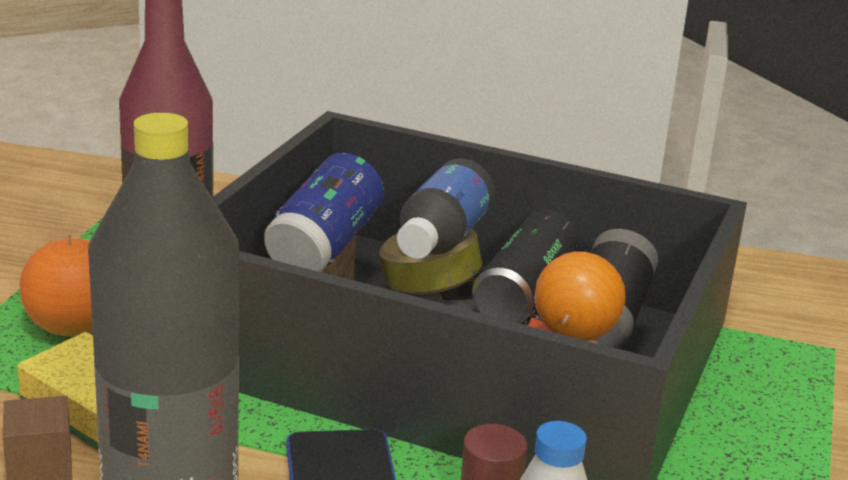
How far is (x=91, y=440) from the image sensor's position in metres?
1.017

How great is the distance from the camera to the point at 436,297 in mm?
1183

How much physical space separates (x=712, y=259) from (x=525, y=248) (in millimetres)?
160

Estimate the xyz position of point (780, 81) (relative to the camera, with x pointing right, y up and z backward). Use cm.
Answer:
(102.7, 45.7, -397.8)

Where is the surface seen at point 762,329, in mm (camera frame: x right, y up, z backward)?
(304, -80, -1240)

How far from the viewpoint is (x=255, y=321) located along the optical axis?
3.468 feet

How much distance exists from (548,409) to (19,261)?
21.50 inches

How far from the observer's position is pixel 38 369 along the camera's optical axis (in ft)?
3.420

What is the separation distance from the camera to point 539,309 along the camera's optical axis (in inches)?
41.05

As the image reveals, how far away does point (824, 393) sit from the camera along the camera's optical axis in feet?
3.764

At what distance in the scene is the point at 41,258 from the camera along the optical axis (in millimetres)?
1119

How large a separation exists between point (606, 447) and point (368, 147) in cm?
43.2

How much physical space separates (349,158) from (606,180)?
0.227 metres

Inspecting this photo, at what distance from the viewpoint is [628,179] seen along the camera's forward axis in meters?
1.214

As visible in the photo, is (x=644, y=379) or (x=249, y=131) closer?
(x=644, y=379)

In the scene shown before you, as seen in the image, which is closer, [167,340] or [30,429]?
[167,340]
